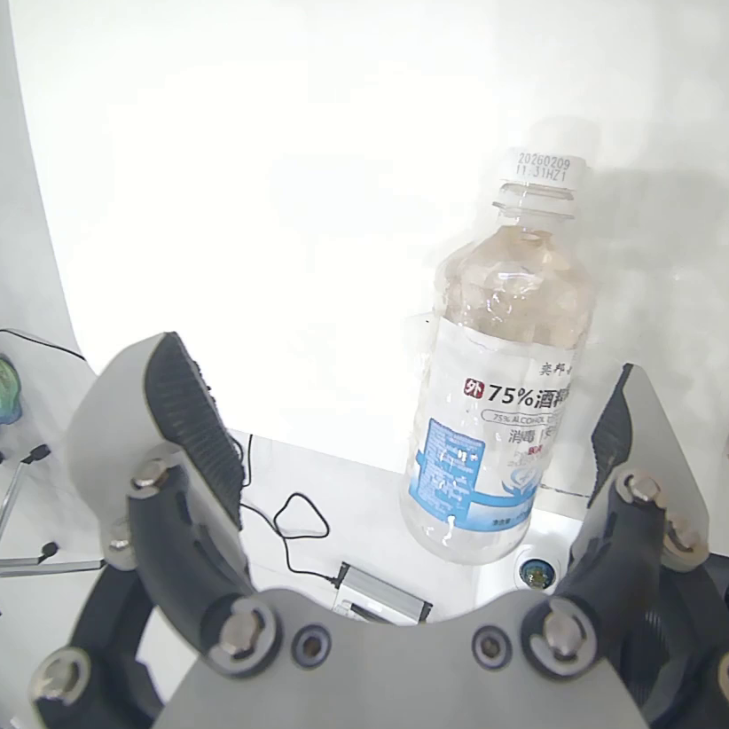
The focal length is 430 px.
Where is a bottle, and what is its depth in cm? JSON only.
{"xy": [513, 296], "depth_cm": 15.4}
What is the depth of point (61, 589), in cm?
190.1
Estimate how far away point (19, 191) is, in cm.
110.7
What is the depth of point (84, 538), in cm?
170.4
